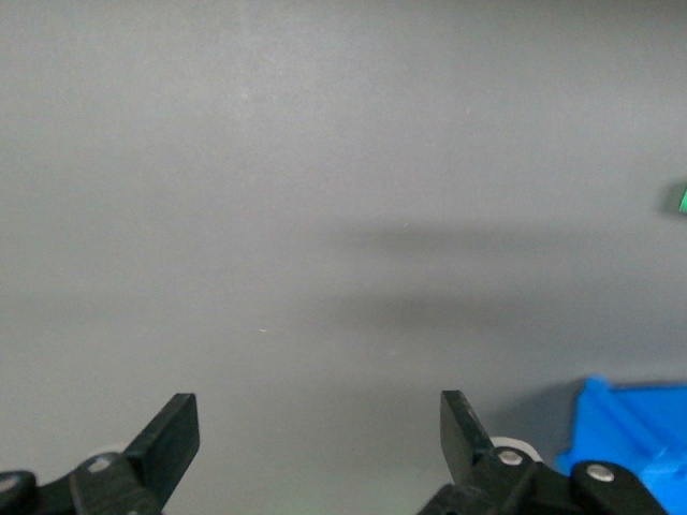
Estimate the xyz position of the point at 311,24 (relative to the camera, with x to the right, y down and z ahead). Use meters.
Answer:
(-0.035, -0.235, 0.408)

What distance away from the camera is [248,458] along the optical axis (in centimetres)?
55.2

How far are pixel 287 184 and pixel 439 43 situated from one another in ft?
0.691

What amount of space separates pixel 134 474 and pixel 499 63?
45.7 centimetres

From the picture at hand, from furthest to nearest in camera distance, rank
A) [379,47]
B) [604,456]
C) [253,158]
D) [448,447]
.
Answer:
1. [604,456]
2. [253,158]
3. [379,47]
4. [448,447]

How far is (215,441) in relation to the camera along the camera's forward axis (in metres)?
0.545

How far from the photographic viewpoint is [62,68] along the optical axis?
0.419m

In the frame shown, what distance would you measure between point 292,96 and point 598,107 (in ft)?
1.050

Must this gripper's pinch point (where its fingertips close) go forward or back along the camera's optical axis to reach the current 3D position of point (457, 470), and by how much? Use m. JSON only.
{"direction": "back", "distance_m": 0.037}

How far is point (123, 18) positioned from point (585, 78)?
1.536 ft

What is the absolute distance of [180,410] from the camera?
0.137m

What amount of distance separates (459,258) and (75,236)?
438mm

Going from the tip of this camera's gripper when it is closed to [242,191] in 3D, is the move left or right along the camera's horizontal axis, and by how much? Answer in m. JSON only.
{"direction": "left", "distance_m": 0.104}

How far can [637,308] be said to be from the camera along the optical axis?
49.5 centimetres

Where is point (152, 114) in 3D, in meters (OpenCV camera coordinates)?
(-0.203, -0.155, 0.432)

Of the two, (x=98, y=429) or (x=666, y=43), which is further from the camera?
(x=98, y=429)

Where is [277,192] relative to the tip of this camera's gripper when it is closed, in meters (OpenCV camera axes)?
(-0.066, -0.138, 0.291)

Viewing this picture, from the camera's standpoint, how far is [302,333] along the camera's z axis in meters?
0.501

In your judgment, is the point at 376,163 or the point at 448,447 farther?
the point at 376,163

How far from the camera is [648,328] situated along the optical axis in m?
0.502

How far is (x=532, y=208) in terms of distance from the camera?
0.461 meters

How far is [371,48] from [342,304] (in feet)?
0.906

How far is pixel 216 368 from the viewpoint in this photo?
51.4 cm

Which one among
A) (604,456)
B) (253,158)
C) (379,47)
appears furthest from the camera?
(604,456)

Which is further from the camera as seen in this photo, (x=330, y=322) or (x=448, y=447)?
(x=330, y=322)

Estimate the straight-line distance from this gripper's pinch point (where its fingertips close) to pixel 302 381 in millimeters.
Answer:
369

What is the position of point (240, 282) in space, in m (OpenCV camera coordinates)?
(-0.123, 0.024, 0.484)
